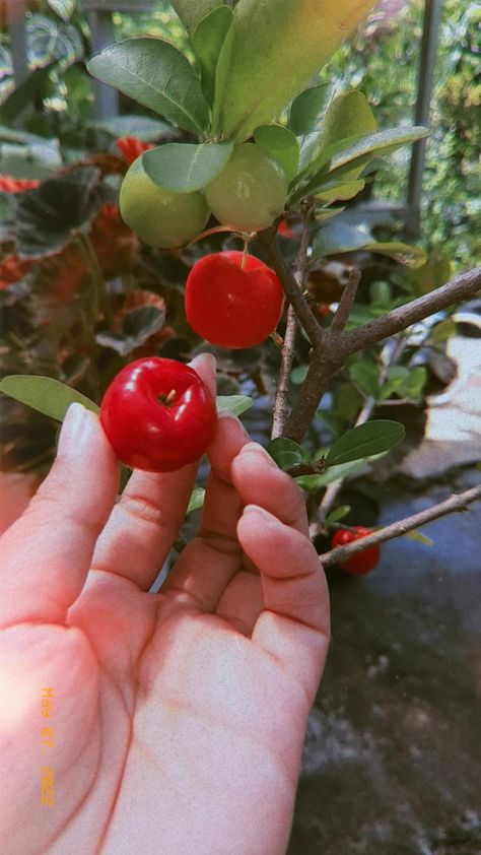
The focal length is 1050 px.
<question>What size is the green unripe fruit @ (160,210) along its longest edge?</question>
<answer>19 millimetres</answer>
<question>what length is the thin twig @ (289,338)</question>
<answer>62 millimetres</answer>
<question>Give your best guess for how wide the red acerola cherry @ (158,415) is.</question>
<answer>27 millimetres</answer>
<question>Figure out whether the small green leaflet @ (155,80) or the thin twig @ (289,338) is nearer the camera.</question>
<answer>the small green leaflet</answer>
